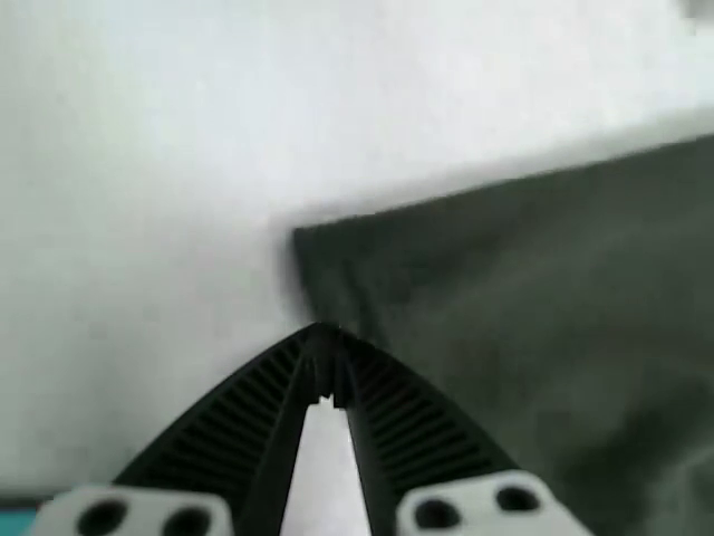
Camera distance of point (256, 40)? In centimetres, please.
Maybe 12.4 centimetres.
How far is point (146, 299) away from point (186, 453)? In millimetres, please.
Looks like 69 millimetres.
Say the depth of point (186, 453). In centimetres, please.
Depth: 8.7 centimetres.
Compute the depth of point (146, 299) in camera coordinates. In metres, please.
Roughly 0.145 metres.
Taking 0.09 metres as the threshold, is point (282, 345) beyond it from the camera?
Yes.
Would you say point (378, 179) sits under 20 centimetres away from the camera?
Yes.
